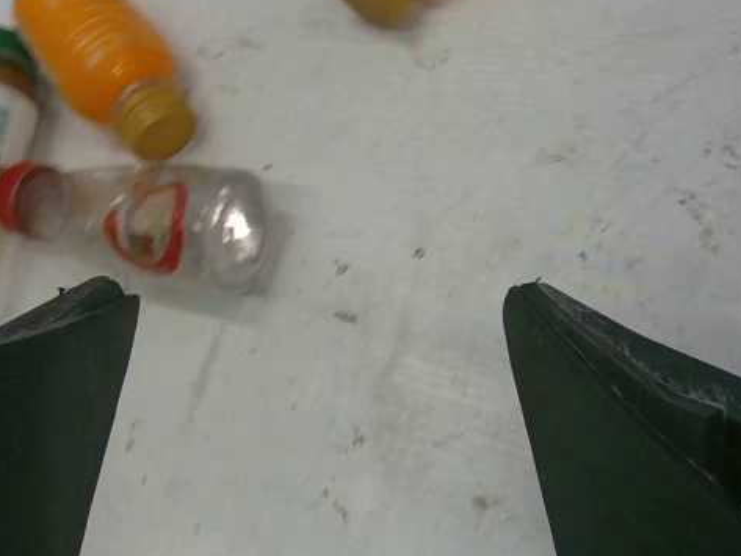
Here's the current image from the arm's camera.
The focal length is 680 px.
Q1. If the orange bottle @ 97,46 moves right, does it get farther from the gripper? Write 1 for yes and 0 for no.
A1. 0

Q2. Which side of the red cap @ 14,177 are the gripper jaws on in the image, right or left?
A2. right

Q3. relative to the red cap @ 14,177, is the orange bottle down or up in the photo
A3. up

